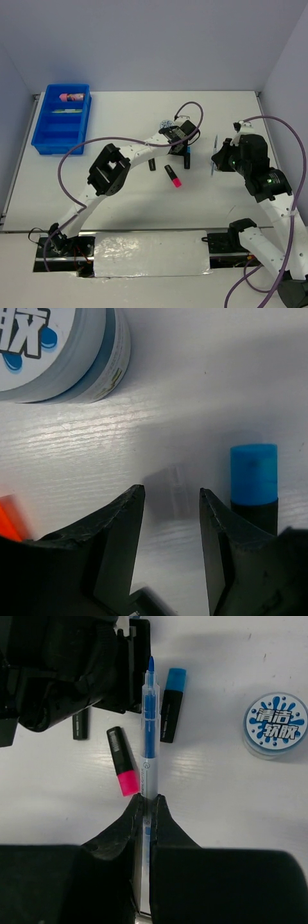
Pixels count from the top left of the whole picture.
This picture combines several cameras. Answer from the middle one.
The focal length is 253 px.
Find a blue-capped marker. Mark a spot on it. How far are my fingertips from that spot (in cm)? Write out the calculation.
Where the fingertips would meet: pixel (169, 492), depth ≈ 14.9 cm
Blue-capped marker: pixel (254, 475), depth ≈ 13.8 cm
Ahead = object depth - fingertip depth = 13.8 - 14.9 = -1.1 cm
Right of the fingertips ≈ 4.7 cm
Down from the fingertips ≈ -1.1 cm
Straight-line distance = √(ahead² + right² + down²) = √((-1.1)² + 4.7² + (-1.1)²) = 5.0 cm
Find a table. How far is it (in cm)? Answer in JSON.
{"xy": [171, 491], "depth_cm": 15.6}
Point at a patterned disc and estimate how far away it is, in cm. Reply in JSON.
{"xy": [45, 353], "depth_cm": 7.4}
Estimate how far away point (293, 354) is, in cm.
13.9
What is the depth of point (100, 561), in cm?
7.4
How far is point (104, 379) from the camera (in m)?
0.12
